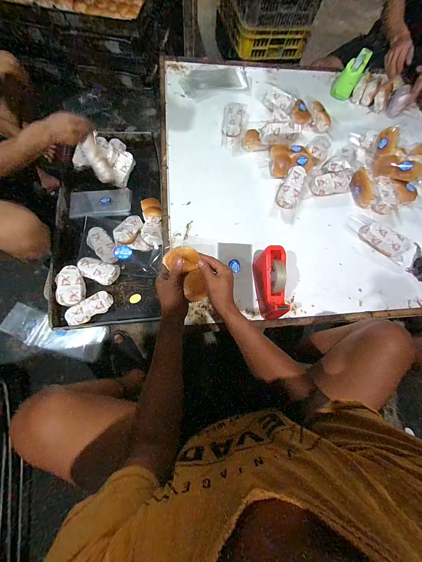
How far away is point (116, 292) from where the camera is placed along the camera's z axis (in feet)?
2.521

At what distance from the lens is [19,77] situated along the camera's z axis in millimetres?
820

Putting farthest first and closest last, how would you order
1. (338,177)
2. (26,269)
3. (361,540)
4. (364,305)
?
(26,269), (338,177), (364,305), (361,540)

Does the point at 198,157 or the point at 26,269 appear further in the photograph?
the point at 26,269

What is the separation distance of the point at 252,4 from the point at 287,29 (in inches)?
9.57

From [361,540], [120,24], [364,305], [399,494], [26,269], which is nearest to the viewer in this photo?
[361,540]

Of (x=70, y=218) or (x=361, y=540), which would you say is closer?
(x=361, y=540)

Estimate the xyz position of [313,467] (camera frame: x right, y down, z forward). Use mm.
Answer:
(107, 195, 225)

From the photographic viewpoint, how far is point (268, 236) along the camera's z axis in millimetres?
740

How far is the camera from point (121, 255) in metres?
0.471

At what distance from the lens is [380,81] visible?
99.1cm

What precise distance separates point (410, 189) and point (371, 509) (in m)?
1.038

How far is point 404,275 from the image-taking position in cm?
75.4

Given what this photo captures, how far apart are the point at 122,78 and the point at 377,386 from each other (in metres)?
1.777

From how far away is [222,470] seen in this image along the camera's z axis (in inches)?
10.28

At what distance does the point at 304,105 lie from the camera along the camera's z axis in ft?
2.965

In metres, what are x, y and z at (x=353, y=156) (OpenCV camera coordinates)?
(0.550, -0.478, 0.830)

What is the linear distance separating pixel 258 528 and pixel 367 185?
3.199 feet

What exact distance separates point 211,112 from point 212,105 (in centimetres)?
5.1

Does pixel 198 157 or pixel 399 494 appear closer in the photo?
pixel 399 494

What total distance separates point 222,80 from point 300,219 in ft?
2.587

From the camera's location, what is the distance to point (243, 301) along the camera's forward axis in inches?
26.60

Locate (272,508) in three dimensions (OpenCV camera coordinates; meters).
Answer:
(0.051, 0.186, 0.176)
